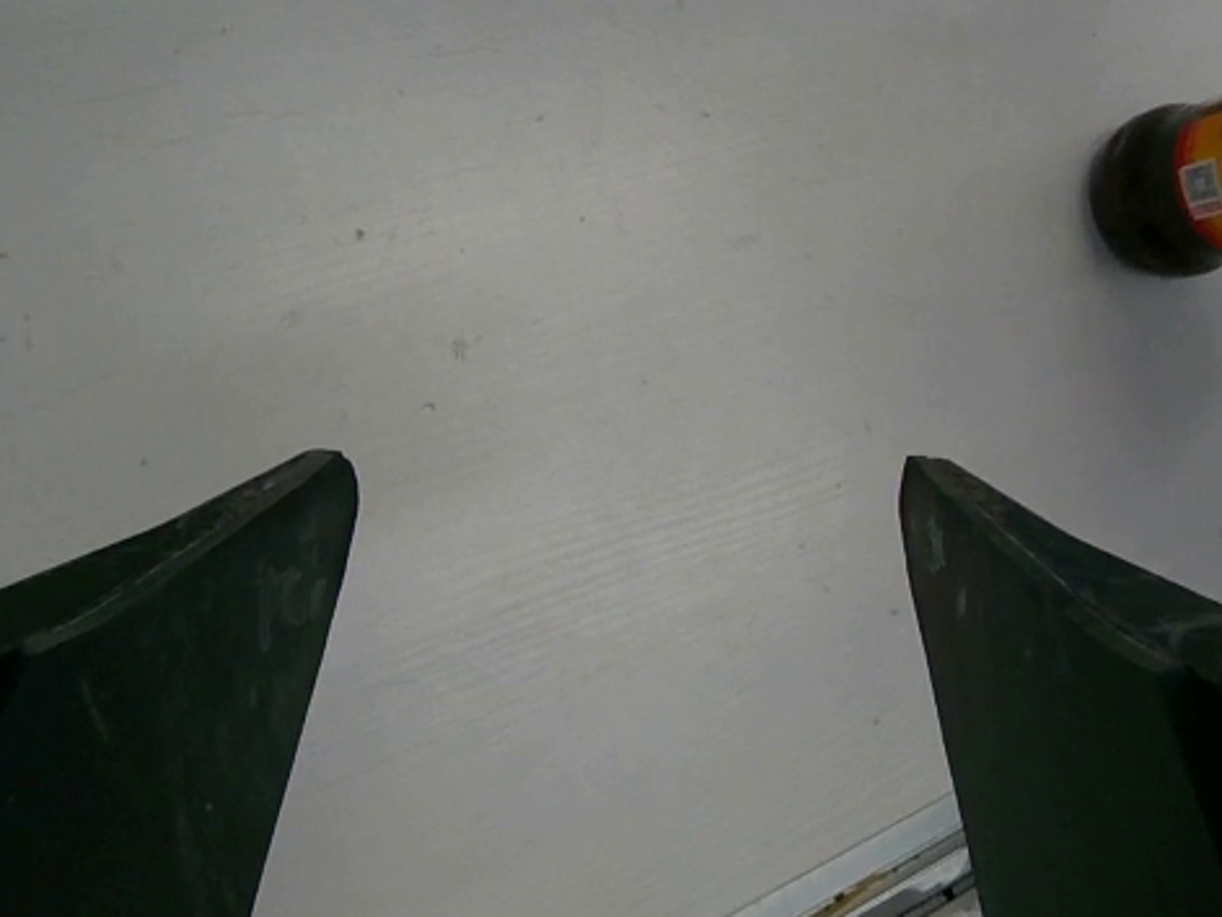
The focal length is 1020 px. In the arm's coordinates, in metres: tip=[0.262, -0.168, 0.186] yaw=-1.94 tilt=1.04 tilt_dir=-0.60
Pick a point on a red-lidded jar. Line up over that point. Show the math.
Red-lidded jar: pixel (1199, 185)
Where the gripper would land: (441, 474)
Error right in the picture ≈ 0.242 m
Error up in the picture ≈ 0.099 m
Picture right, in the arm's axes = (cos(yaw), sin(yaw)) = (cos(-1.94), sin(-1.94)) = (-0.361, -0.933)
Picture up, in the arm's axes = (-sin(yaw), cos(yaw)) = (0.933, -0.361)
Move = error right × picture right + error up × picture up = 0.242 × (-0.361, -0.933) + 0.099 × (0.933, -0.361) = (0.005, -0.262) m
Target = tip + move = (0.262, -0.168) + (0.005, -0.262) = (0.267, -0.430) m
Length of the move = √(0.005² + (-0.262)²) = 0.262 m
Already lined up (within 0.02 m)? 0.262 ≥ 0.02, so no
